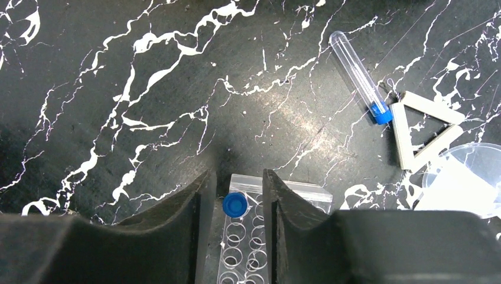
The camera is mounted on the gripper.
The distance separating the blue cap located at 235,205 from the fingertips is 0.022 m.
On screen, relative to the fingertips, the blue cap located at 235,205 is lower.
